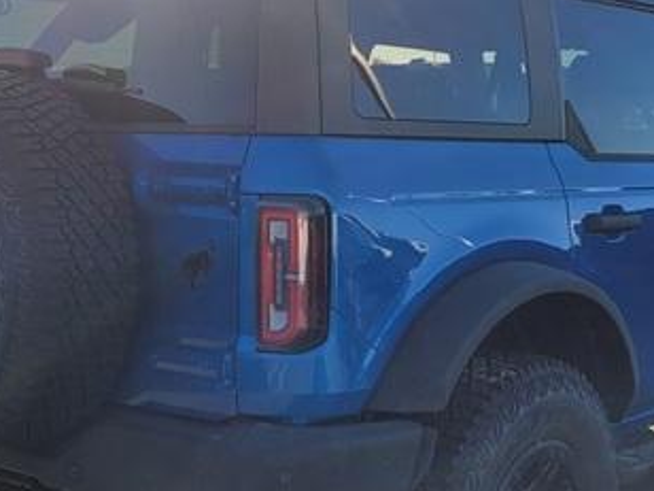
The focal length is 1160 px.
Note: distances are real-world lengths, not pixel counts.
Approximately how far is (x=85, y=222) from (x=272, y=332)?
48 centimetres

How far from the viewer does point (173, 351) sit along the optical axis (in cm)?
274

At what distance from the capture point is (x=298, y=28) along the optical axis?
8.90ft

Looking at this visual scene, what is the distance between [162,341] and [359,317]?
480mm

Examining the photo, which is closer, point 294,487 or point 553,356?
point 294,487

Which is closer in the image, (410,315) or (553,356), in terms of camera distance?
(410,315)

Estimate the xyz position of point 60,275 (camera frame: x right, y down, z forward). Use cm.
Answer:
(-58, 7, 257)

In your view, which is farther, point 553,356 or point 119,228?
point 553,356

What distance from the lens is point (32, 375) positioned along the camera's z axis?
258 cm

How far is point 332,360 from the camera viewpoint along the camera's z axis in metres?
2.60

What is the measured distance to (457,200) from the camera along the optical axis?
2901 millimetres

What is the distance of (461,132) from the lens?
305 cm

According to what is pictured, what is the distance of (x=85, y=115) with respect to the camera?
279 cm

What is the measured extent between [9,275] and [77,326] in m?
0.18

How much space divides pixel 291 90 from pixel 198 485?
0.91 meters

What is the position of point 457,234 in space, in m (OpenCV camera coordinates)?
(0.33, -0.03, 2.88)

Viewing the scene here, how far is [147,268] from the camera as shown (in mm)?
2757

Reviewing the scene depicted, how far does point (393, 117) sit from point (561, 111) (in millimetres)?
760

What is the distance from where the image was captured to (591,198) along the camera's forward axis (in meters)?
3.35

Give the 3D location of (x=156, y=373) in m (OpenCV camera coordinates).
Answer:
(-0.40, 0.30, 2.76)

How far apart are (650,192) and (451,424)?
1.16 meters
